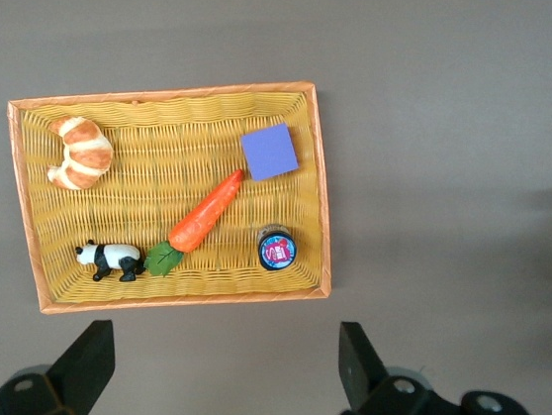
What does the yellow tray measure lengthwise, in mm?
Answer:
Best guess, 398 millimetres.
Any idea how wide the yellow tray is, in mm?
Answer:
About 276 millimetres, judging by the image.
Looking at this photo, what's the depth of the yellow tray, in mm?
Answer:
548 millimetres or so.
